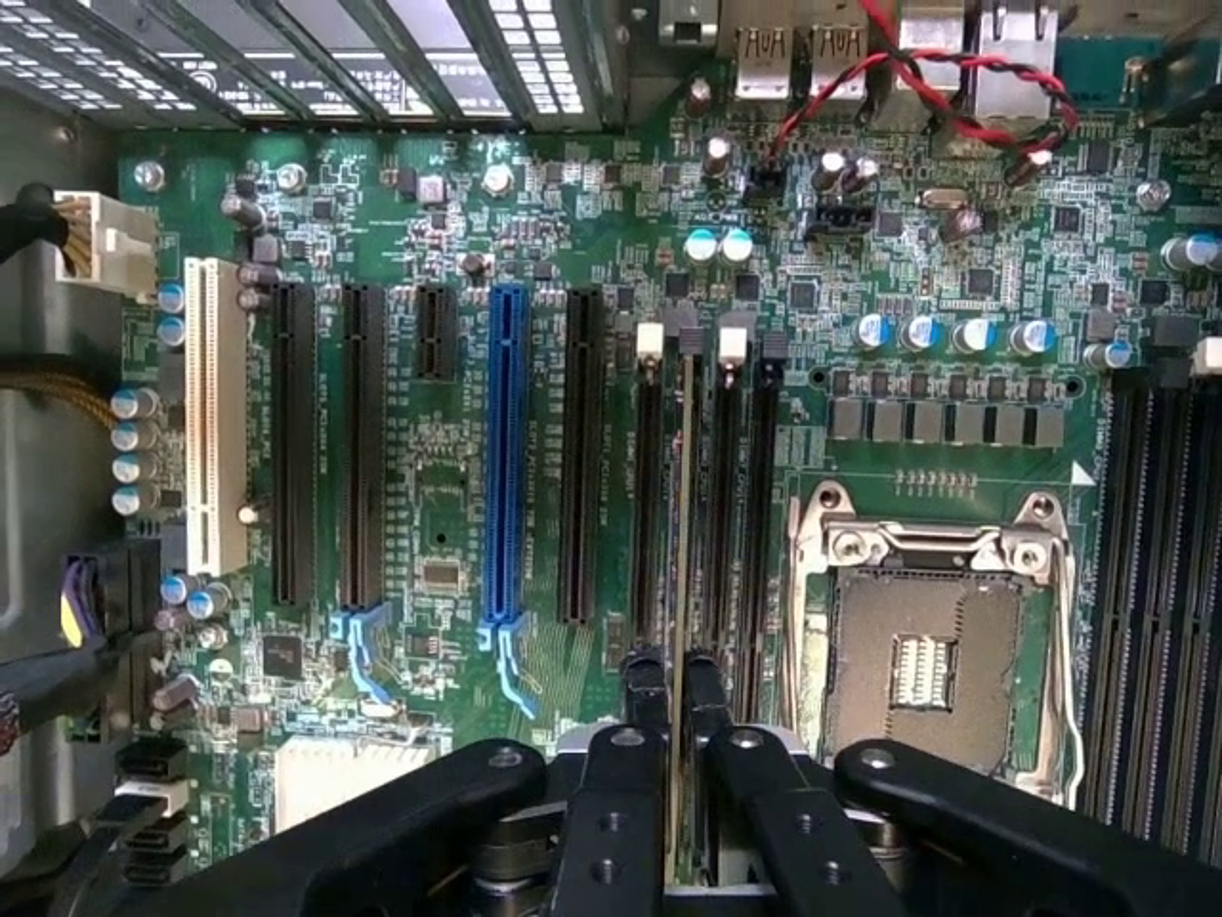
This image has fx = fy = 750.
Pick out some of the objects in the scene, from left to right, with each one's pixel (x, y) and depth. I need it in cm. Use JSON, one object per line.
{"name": "white power connector", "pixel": [125, 239], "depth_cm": 19.5}
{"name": "white expansion slot", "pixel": [216, 446], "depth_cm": 20.0}
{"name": "black expansion slot", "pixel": [293, 411], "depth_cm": 20.6}
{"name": "black memory slot", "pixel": [363, 306], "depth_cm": 19.9}
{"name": "black expansion slot", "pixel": [436, 304], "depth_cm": 19.9}
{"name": "blue expansion slot", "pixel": [508, 306], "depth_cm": 19.8}
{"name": "black expansion slot", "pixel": [585, 335], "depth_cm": 19.6}
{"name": "black memory slot", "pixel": [650, 434], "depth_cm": 20.2}
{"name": "black memory slot", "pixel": [728, 390], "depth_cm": 19.7}
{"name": "black expansion slot", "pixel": [774, 346], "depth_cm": 18.2}
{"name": "green motherboard", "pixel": [936, 316], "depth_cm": 19.7}
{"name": "black memory slot", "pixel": [1188, 772], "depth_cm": 19.9}

